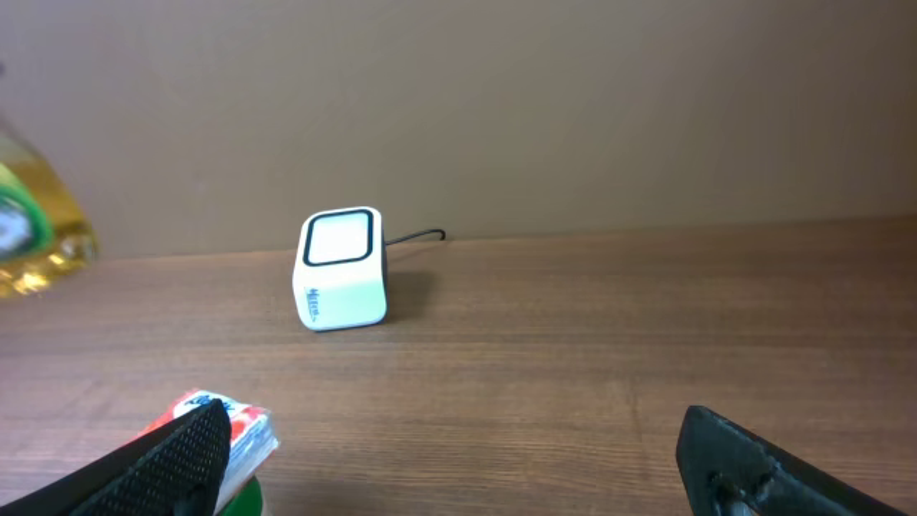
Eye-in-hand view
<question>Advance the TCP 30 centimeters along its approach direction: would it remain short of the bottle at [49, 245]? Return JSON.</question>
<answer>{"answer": false}</answer>
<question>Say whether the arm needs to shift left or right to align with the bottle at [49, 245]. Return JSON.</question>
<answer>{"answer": "left"}</answer>
